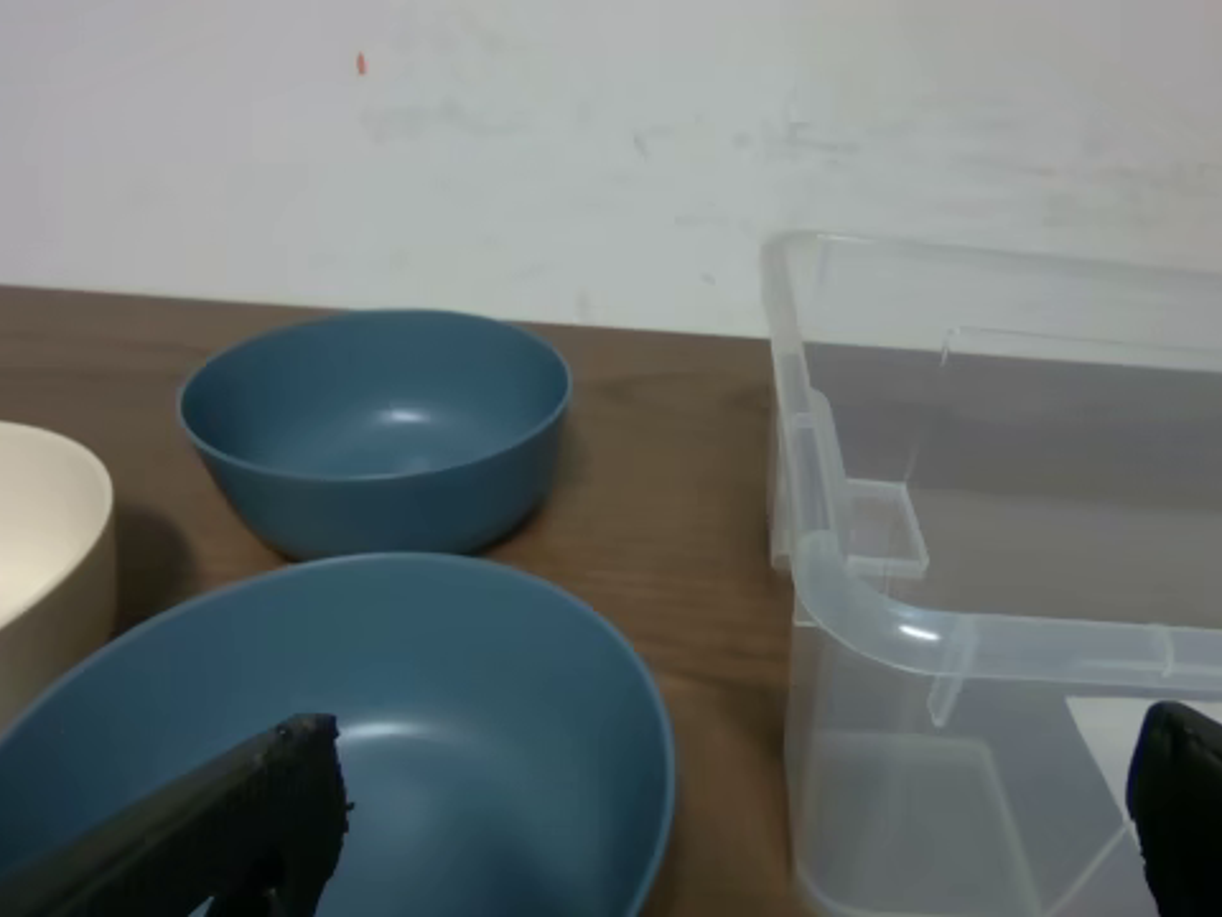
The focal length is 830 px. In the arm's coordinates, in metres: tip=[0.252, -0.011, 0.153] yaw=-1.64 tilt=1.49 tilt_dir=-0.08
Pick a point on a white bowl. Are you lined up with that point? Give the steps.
White bowl: at (6, 487)
Spot straight below the gripper: below the image
Gap right in the image ~ -0.272 m
Gap up in the image ~ 0.209 m
Image right, in the arm's axes = (cos(yaw), sin(yaw)) = (cos(-1.64), sin(-1.64)) = (-0.069, -0.998)
Image up, in the arm's axes = (-sin(yaw), cos(yaw)) = (0.998, -0.069)
Move = gap right * image right + gap up * image up = -0.272 * (-0.069, -0.998) + 0.209 * (0.998, -0.069) = (0.227, 0.257) m
Target = tip + move = (0.252, -0.011) + (0.227, 0.257) = (0.479, 0.246) m
Distance to move = sqrt(0.227**2 + 0.257**2) = 0.343 m
Lined up (within 0.02 m)? 0.343 >= 0.02, so no
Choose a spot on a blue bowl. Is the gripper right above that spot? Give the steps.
Blue bowl: at (372, 421)
Spot straight below the gripper: below the image
Gap right in the image ~ -0.170 m
Gap up in the image ~ 0.323 m
Image right, in the arm's axes = (cos(yaw), sin(yaw)) = (cos(-1.64), sin(-1.64)) = (-0.069, -0.998)
Image up, in the arm's axes = (-sin(yaw), cos(yaw)) = (0.998, -0.069)
Move = gap right * image right + gap up * image up = -0.170 * (-0.069, -0.998) + 0.323 * (0.998, -0.069) = (0.334, 0.147) m
Target = tip + move = (0.252, -0.011) + (0.334, 0.147) = (0.586, 0.136) m
Distance to move = sqrt(0.334**2 + 0.147**2) = 0.365 m
Lined up (within 0.02 m)? 0.365 >= 0.02, so no
